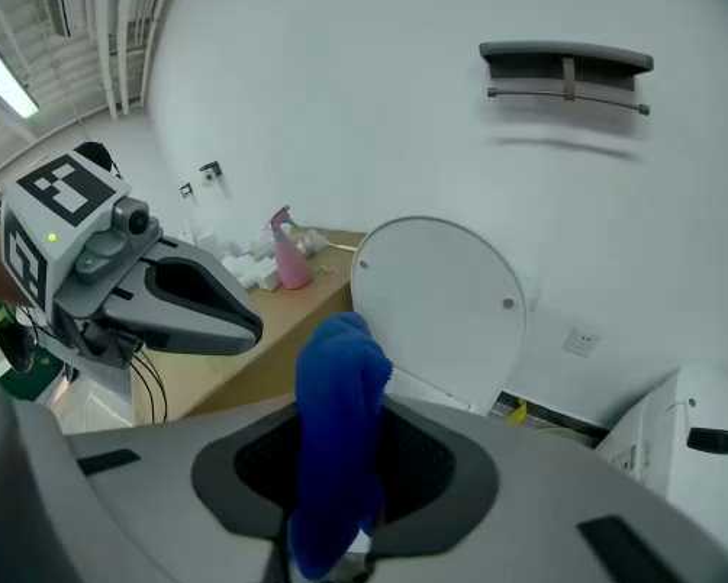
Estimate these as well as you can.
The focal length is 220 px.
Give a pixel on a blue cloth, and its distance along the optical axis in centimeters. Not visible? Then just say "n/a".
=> column 341, row 405, 8.0cm
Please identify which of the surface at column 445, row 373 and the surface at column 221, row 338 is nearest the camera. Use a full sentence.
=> The nearer to the camera, of the surface at column 445, row 373 and the surface at column 221, row 338, is the surface at column 221, row 338.
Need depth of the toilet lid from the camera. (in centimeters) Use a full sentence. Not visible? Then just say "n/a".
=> In this image, the depth of the toilet lid is roughly 39.4cm.
